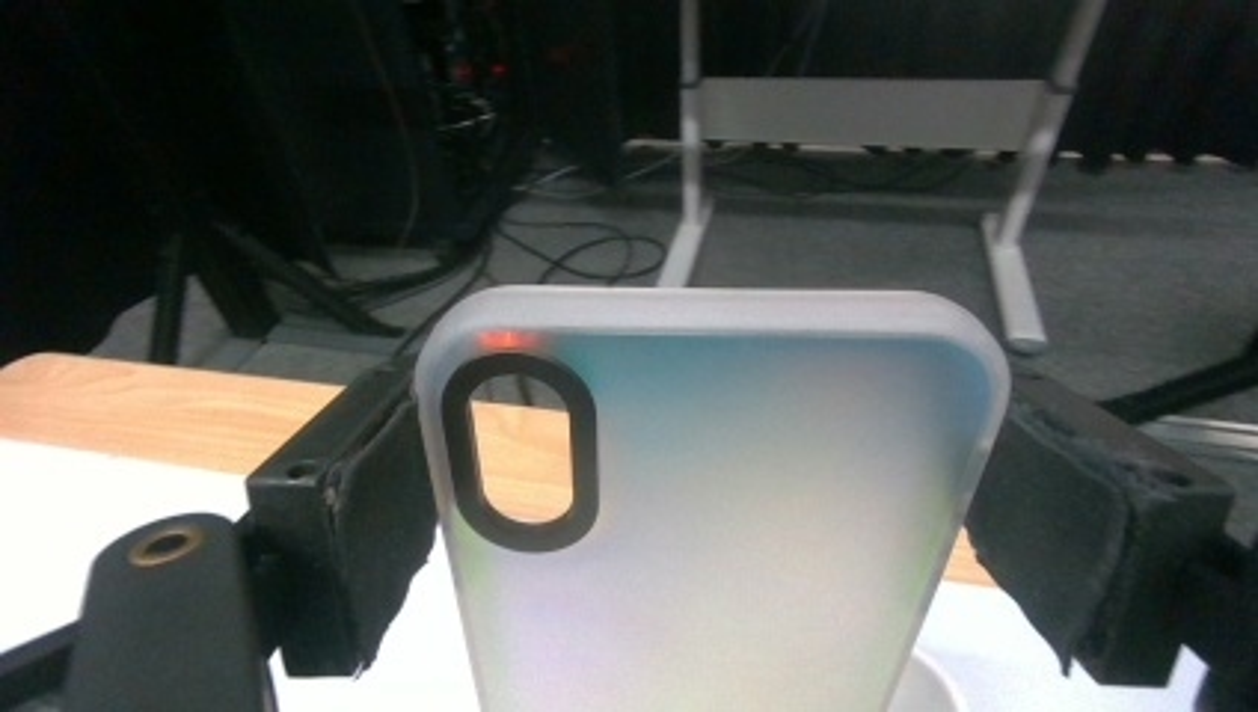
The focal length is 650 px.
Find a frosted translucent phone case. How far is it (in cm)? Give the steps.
Pixel: (743, 490)
Edge pixels: (437, 498), (971, 498)
Span in pixels = 971 - 437 = 534 px
Physical span ≈ 6.6 cm
Distance = focal length * physical span / span in pixels = 650 * 6.6 / 534 = 8.0 cm
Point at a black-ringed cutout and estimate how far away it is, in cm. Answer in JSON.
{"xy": [520, 458], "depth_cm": 40.1}
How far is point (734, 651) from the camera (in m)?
0.091
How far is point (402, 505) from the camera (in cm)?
7.9
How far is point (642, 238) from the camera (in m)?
1.696
